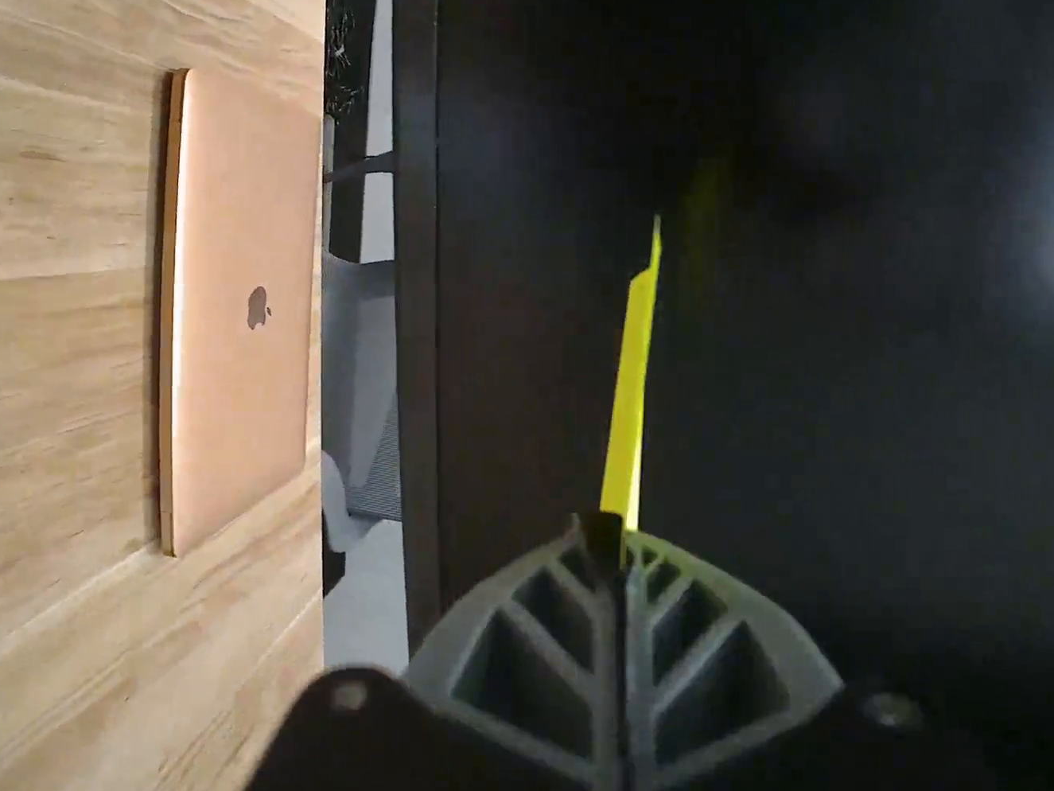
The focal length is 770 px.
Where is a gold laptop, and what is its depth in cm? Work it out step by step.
Position in the image: (240, 147)
Endpoints: (224, 525), (246, 81)
Size in pixels = sqrt((246 - 224)**2 + (525 - 81)**2) = 445 px
Actual size ~ 30.7 cm
Distance from the camera = focal length * actual size / size in pixels = 770 * 30.7 / 445 = 53.1 cm
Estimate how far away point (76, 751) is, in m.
0.381
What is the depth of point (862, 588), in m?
0.252
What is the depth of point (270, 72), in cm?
55.7
